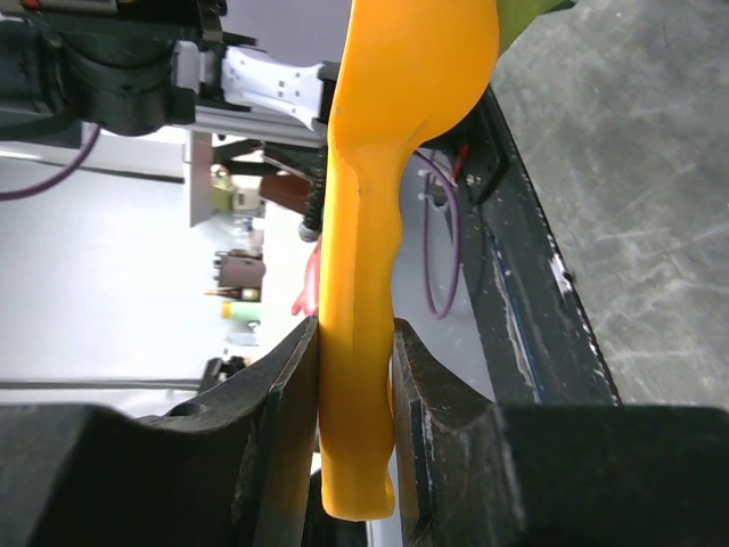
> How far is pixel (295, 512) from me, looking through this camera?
9.4 cm
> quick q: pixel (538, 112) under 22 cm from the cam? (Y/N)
N
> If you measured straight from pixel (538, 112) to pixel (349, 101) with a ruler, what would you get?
27.9 cm
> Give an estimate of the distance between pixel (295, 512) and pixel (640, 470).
8.2 cm
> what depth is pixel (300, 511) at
9.9 cm
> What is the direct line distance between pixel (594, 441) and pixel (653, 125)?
27.0 cm
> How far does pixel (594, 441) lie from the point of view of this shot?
3.2 cm
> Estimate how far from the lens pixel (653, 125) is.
24.4 cm
